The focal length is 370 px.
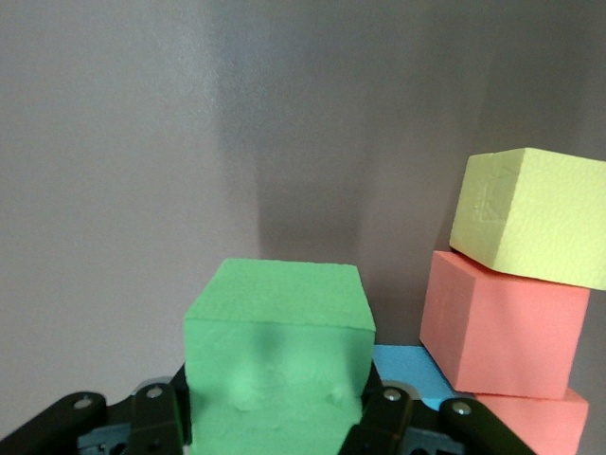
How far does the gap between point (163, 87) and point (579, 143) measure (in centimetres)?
25.6

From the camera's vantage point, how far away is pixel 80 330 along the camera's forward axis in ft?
0.78

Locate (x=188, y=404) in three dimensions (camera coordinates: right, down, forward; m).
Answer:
(-0.039, 0.058, 0.122)

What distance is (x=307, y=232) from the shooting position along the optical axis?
0.759 ft

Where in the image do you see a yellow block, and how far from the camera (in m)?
(532,216), 0.172 m

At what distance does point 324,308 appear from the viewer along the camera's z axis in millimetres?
123

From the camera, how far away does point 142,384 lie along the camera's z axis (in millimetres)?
245

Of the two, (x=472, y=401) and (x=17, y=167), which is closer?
(x=472, y=401)

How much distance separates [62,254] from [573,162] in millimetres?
286

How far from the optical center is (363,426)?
93mm

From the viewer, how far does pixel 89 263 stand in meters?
0.23

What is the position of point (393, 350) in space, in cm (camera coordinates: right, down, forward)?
(5.8, 7.8, 24.1)

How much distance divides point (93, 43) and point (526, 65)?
0.26 meters

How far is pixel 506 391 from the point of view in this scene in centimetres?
19.0

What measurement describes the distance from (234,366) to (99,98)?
0.604 feet

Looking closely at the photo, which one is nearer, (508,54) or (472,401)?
(472,401)

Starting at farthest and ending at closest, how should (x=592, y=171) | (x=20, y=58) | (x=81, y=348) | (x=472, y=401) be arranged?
(x=81, y=348) > (x=20, y=58) > (x=592, y=171) > (x=472, y=401)

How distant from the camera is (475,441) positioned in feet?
0.30
